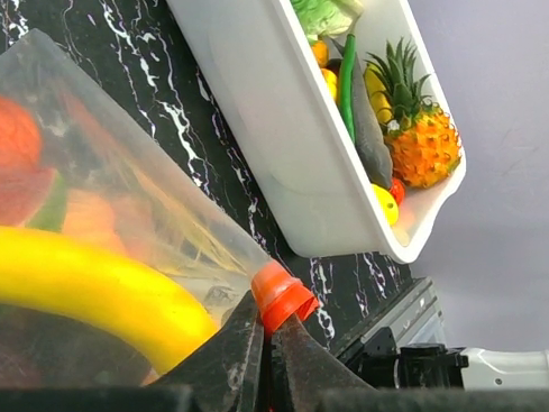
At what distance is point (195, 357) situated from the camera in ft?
0.283

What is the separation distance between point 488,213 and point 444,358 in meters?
0.327

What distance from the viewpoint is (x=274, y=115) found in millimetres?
490

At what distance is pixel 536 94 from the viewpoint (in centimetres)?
70.0

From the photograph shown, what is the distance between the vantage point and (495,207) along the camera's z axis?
766 millimetres

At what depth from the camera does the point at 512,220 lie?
0.755 meters

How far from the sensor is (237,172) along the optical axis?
1.794ft

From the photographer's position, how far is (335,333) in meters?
0.620

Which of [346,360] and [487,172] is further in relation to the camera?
[487,172]

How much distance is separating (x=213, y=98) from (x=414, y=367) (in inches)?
15.09

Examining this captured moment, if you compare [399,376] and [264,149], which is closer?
[264,149]

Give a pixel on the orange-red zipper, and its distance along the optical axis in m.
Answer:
(283,296), 0.121 m

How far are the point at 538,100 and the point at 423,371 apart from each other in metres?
0.427

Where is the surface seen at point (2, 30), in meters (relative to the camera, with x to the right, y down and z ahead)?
(-0.210, -0.135, 0.380)

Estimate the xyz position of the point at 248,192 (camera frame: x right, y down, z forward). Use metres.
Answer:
(-0.029, -0.015, 0.554)

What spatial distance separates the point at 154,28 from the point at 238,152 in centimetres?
15.4

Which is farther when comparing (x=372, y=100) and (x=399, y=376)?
(x=372, y=100)

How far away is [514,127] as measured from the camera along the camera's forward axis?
0.725 m

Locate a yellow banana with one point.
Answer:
(30, 276)
